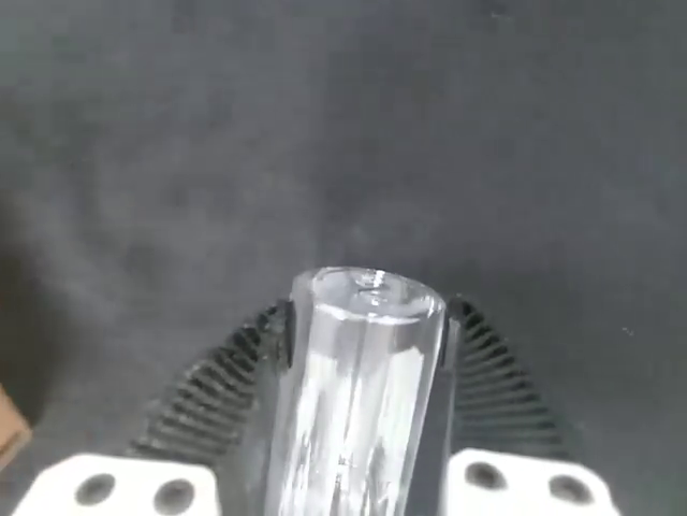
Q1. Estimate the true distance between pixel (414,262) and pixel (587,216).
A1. Around 56 millimetres, point to point.

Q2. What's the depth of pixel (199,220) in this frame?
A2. Its depth is about 153 millimetres.

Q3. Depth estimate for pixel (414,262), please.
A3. Pixel (414,262) sits about 155 millimetres away.

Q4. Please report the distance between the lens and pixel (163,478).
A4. I'd estimate 78 millimetres.

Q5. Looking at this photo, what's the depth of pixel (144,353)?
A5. It's about 164 millimetres away.

